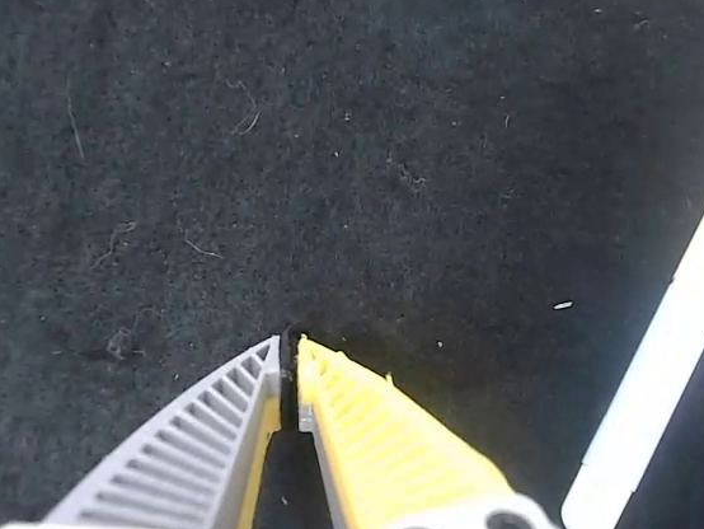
The depth of the spot at pixel (350, 9) exceeds that of the spot at pixel (277, 399) by 1 inch.
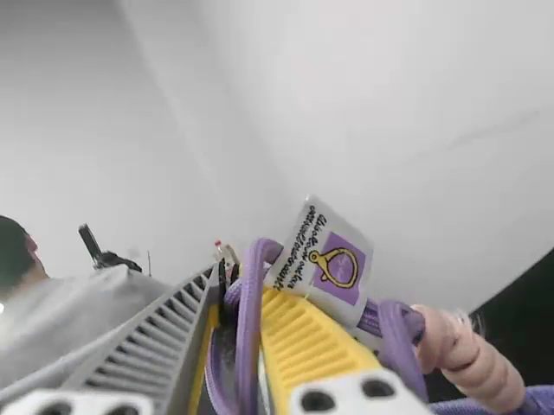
The depth of the spot at pixel (72, 67) exceeds that of the spot at pixel (341, 364) by 56 inches.
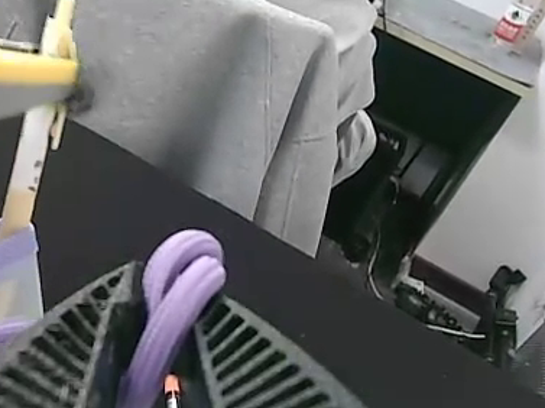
The depth of the spot at pixel (526, 281) exceeds that of the cream pen near (25, 171) by 69 inches.
